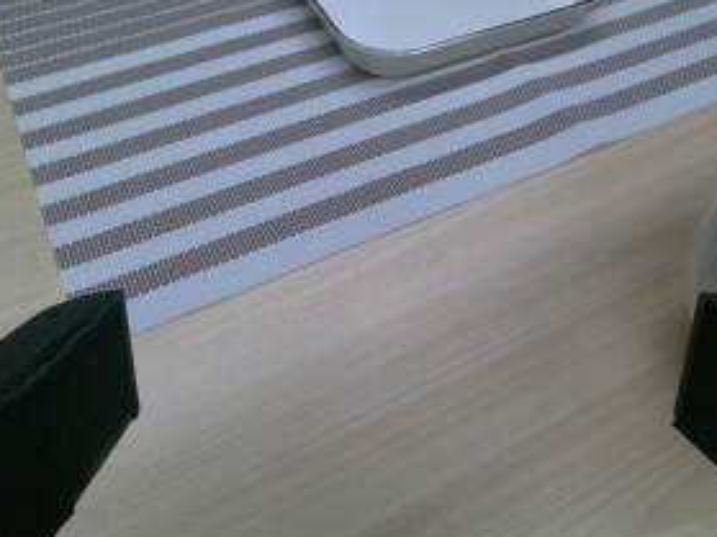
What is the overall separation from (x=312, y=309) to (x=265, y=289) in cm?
1.9

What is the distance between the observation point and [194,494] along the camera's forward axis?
0.17m

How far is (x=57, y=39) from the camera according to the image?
278 millimetres

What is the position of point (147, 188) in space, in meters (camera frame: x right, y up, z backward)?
(-0.087, 0.033, -0.230)

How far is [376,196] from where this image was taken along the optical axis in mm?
232

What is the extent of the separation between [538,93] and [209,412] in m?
0.21

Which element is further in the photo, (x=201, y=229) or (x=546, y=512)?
(x=201, y=229)

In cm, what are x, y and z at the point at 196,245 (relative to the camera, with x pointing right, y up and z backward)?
(-6.3, 0.9, -21.6)

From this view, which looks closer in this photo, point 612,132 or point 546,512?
point 546,512

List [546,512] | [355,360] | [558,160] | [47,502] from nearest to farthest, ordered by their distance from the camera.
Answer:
[47,502] → [546,512] → [355,360] → [558,160]

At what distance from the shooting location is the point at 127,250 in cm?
21.3

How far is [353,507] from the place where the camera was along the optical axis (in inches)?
6.58

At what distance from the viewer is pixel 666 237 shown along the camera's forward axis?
22.7 cm

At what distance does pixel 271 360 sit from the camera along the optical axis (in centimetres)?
19.2

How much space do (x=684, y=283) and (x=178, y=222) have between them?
7.84 inches

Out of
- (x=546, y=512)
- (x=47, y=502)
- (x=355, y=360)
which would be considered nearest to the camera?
(x=47, y=502)

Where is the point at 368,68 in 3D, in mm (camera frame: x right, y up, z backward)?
(5, 94, -265)

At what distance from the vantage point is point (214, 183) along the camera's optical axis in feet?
0.76

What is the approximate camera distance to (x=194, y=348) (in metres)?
0.19

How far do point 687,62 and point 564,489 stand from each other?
0.23 metres

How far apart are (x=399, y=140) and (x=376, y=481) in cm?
14.7

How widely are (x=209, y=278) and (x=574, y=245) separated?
0.14 m

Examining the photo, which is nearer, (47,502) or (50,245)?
(47,502)
